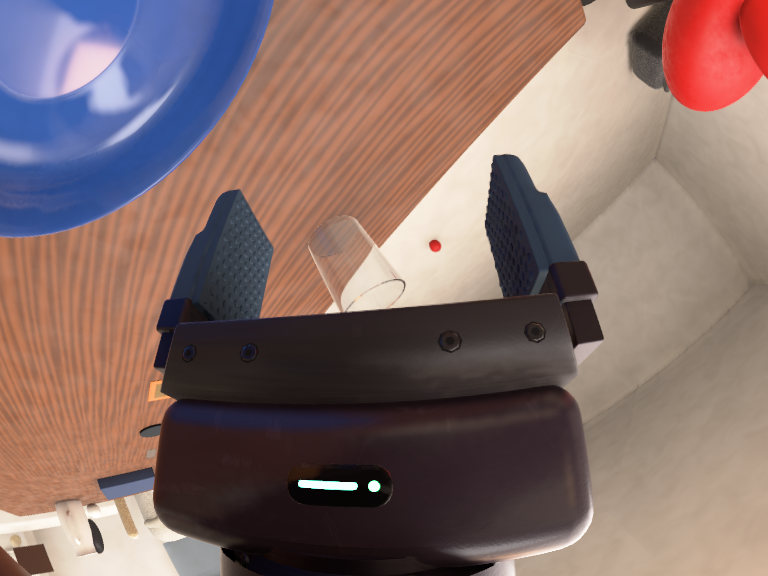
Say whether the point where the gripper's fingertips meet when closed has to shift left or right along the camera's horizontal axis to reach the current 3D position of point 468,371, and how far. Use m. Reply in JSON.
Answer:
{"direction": "right", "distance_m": 0.022}

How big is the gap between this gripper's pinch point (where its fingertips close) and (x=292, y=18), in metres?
0.154

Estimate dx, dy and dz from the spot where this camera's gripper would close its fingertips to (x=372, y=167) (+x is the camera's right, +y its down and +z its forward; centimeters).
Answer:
(-0.6, -9.1, 19.7)

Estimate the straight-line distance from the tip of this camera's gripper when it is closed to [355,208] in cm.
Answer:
24.7

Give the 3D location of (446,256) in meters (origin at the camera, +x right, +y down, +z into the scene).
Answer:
(0.547, -0.276, 2.854)

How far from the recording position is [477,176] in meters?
2.017

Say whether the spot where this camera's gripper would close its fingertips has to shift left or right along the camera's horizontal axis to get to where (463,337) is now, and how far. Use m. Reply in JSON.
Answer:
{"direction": "right", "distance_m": 0.022}

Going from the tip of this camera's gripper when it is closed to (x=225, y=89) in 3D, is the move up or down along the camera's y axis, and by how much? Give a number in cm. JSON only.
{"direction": "up", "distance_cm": 7.0}

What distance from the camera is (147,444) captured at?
1.956ft

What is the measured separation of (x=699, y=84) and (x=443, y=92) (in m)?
1.178

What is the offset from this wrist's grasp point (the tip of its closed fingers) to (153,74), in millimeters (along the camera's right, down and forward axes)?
(-125, -89, 1)

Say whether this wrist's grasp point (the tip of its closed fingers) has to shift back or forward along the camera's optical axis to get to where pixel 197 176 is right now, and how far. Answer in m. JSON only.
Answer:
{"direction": "forward", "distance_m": 0.093}

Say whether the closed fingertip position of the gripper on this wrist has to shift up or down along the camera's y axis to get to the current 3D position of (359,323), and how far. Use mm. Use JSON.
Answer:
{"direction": "down", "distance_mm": 40}

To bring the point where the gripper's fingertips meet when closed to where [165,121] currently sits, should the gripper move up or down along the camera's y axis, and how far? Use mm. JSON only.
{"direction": "up", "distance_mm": 64}

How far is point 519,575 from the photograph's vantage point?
2.347 meters

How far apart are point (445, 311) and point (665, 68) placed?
1512 millimetres

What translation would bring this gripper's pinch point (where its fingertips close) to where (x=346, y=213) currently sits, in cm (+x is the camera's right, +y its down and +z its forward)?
(-3.6, -5.1, 23.8)

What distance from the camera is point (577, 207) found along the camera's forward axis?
4.039m

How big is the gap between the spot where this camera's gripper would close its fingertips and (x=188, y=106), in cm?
12.6

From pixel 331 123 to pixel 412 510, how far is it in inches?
10.80
